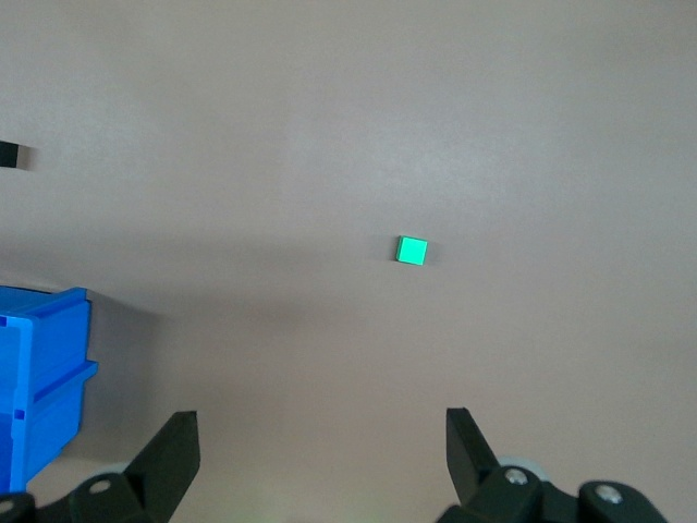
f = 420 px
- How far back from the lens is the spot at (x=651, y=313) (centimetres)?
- 64.6 cm
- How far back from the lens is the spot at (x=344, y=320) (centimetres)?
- 65.3 cm
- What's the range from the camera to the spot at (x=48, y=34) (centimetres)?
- 59.3 cm
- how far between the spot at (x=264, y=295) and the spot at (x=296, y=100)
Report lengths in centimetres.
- 29.2 cm
